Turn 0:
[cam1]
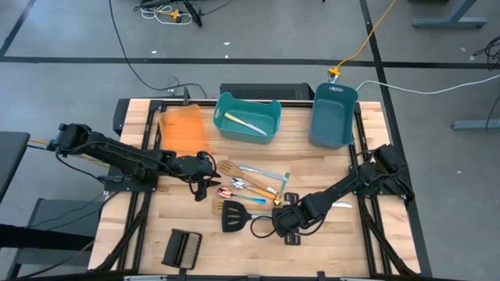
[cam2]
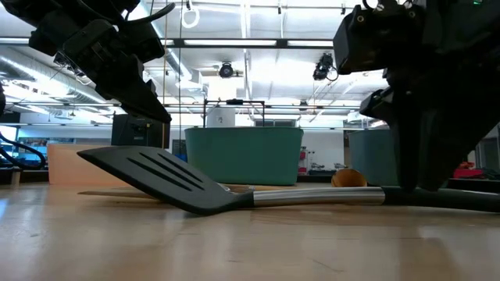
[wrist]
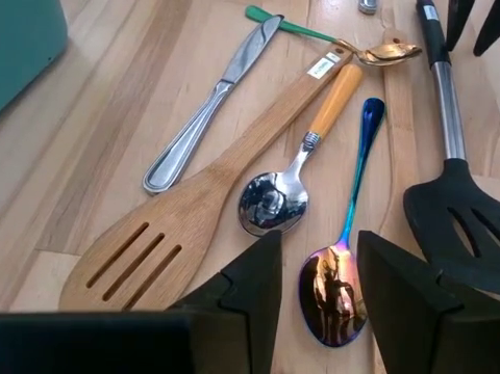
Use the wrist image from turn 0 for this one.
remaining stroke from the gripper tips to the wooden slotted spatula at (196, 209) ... 9.0 cm.
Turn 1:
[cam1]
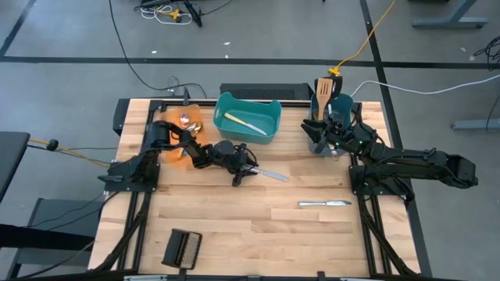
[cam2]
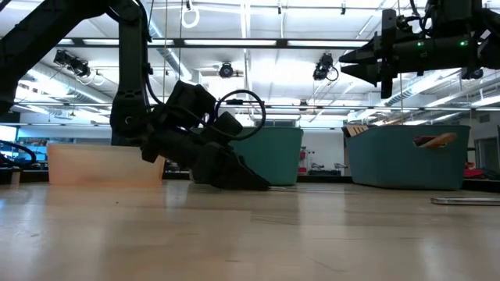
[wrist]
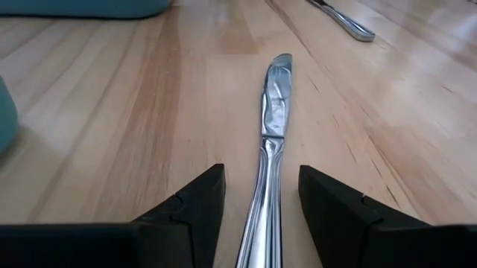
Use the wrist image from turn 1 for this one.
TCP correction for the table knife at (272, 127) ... Right: 0.7 cm; up: 1.5 cm.
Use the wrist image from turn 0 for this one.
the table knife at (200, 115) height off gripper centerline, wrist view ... Up: 2.2 cm.
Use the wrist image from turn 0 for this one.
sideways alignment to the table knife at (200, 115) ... Left: 7.8 cm.
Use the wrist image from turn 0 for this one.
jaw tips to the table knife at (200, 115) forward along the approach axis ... 15.5 cm.
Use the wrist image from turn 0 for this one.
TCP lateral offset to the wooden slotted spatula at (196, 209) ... Left: 6.8 cm.
